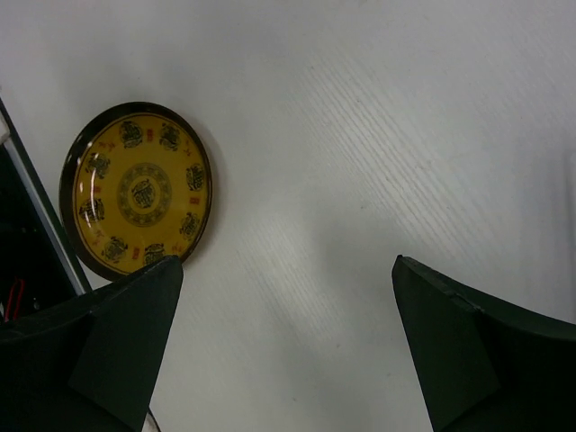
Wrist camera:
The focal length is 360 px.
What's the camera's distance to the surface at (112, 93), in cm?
Seen from the camera, the surface at (112, 93) lies at a depth of 31.8 cm.

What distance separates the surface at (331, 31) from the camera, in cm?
By my estimate, the surface at (331, 31) is 26.3 cm from the camera.

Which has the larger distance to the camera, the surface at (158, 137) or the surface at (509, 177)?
Of the surface at (158, 137) and the surface at (509, 177), the one sitting further away is the surface at (158, 137).

